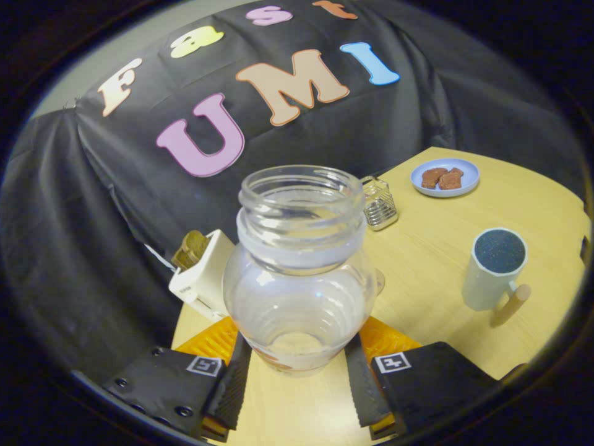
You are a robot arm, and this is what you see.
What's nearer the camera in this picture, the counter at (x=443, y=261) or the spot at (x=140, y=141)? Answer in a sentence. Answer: Between the counter at (x=443, y=261) and the spot at (x=140, y=141), the one more in the foreground is the counter at (x=443, y=261).
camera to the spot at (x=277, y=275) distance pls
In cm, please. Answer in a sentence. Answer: In this image, the depth of the spot at (x=277, y=275) is roughly 7.3 centimetres.
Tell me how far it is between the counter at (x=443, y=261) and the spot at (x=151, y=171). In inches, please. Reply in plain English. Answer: Straight-line distance, the counter at (x=443, y=261) to the spot at (x=151, y=171): 35.6 inches.
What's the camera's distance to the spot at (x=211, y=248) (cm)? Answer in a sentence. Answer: Measured from the camera, the spot at (x=211, y=248) is 38.9 centimetres away.
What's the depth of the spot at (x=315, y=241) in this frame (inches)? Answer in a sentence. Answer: The camera sees the spot at (x=315, y=241) at a depth of 2.5 inches.
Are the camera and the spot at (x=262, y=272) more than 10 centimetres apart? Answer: No
